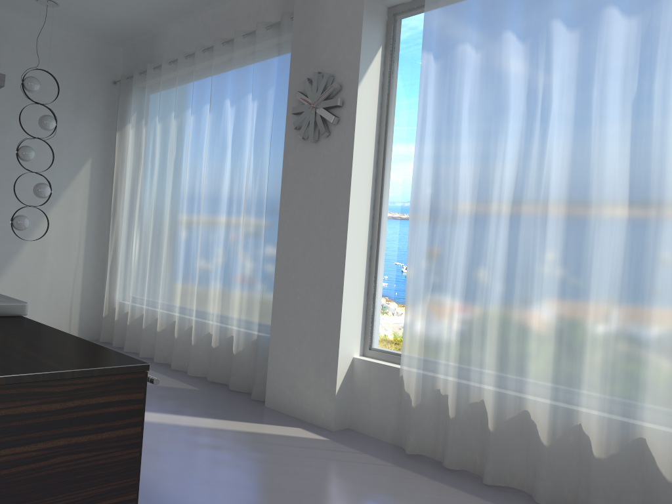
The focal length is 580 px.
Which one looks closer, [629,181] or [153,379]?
[153,379]

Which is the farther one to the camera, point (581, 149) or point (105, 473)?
point (581, 149)

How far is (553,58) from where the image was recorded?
314 cm

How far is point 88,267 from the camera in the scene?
22.4 ft

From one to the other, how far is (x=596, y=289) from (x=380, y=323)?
5.19 feet

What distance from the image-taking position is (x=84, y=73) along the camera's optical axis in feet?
22.0

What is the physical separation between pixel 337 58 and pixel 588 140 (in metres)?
1.92

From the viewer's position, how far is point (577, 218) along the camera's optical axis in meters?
2.95

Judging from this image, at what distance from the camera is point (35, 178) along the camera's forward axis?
6.38 m

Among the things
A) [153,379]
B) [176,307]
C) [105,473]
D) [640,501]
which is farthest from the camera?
[176,307]

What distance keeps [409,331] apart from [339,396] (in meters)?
0.75

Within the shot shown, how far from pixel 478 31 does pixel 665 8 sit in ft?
3.21

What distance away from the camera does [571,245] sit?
9.70ft

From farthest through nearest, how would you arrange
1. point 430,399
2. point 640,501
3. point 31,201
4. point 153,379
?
point 31,201, point 430,399, point 640,501, point 153,379

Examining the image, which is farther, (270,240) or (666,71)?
(270,240)

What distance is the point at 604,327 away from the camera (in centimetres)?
282

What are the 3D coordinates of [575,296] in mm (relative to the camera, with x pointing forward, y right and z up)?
(2946, 1211, -224)

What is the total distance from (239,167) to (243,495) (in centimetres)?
297

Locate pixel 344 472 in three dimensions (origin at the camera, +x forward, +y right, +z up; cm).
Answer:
(324, 5, -123)

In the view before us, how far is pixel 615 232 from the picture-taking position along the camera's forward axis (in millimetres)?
2818

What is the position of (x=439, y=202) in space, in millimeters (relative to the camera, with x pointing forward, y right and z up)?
(3559, 632, 303)

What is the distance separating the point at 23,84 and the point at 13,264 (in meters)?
1.91

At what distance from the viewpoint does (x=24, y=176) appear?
6.30 m
